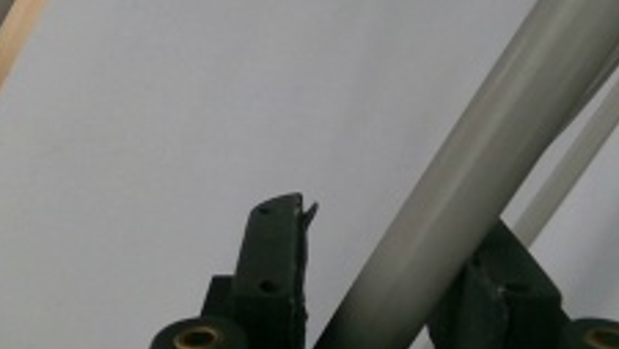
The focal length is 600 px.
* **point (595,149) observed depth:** 200 millimetres
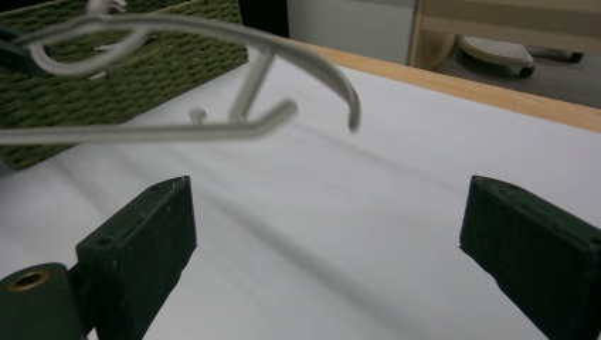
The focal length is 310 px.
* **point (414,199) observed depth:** 285 millimetres
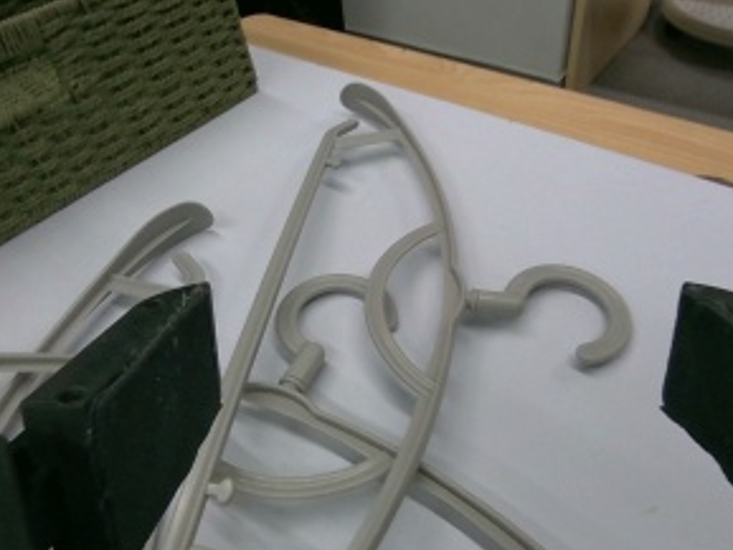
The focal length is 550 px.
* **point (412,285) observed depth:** 311 millimetres
